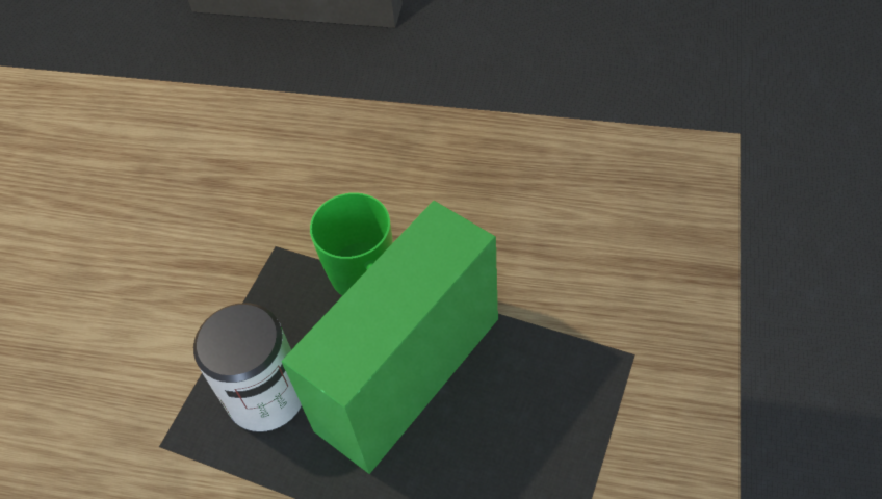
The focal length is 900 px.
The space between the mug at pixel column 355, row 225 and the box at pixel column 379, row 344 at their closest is 1cm.
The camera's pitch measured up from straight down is 34°.
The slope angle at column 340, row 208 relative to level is 88°.
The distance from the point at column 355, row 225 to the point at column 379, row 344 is 22cm.
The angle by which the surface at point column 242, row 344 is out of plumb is 90°.
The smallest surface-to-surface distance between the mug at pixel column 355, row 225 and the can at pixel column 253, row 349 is 8cm.
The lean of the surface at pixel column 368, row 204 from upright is 2°.
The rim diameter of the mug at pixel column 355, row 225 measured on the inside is 7cm.
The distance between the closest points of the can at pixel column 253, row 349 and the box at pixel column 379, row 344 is 2cm.
